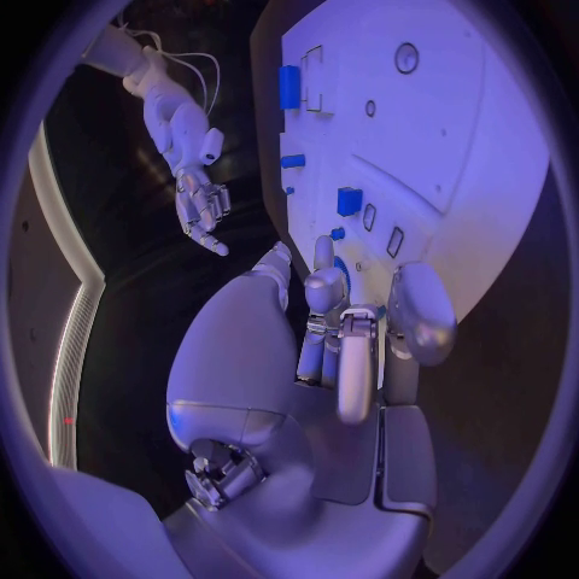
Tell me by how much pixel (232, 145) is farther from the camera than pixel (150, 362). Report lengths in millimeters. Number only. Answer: 224
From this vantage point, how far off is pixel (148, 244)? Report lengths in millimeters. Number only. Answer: 973
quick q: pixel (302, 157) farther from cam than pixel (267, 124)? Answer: Nope
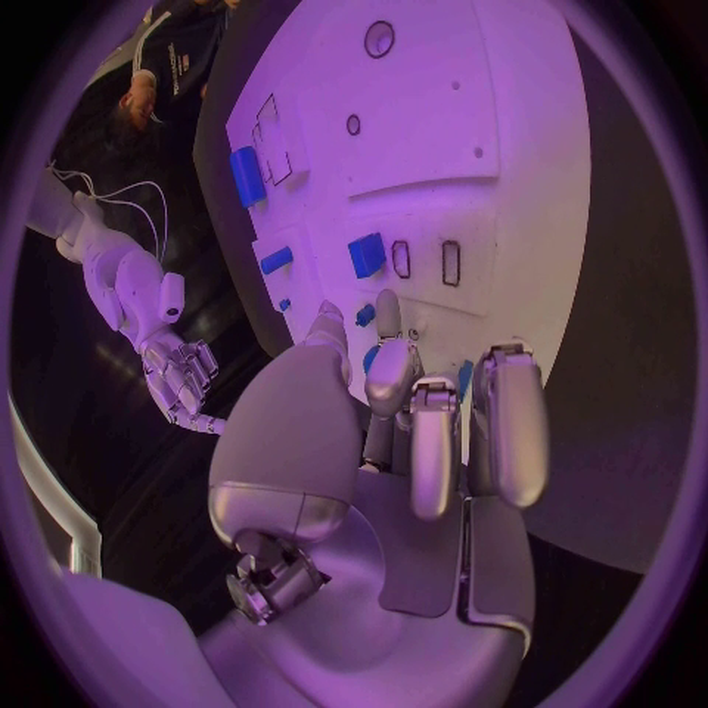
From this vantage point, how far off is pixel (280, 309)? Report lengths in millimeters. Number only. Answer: 286
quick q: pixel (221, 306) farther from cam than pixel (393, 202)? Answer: Yep
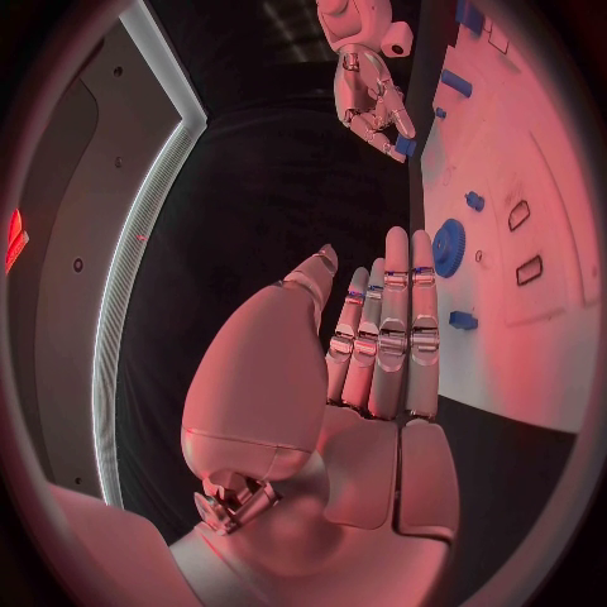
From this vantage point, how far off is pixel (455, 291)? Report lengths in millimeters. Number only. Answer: 158
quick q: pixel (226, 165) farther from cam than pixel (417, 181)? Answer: Yep
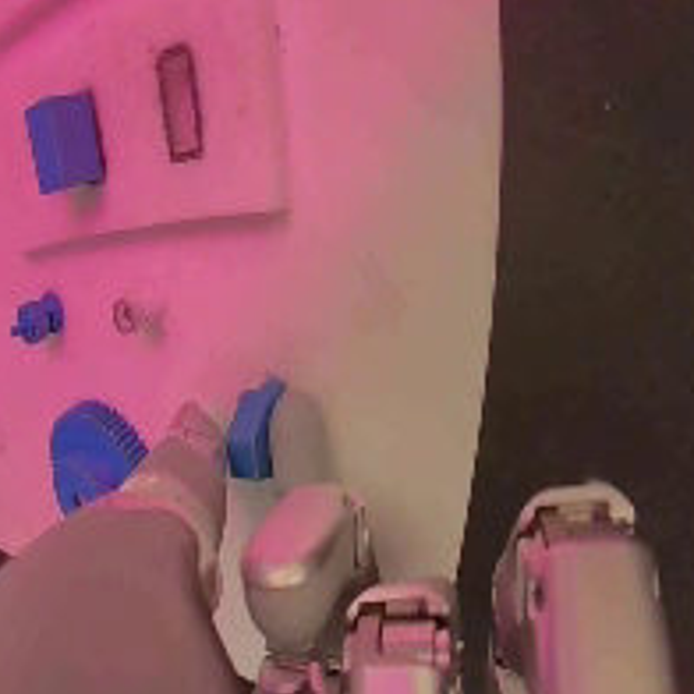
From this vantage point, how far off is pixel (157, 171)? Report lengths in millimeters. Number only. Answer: 141
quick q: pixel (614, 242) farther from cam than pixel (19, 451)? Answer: Nope
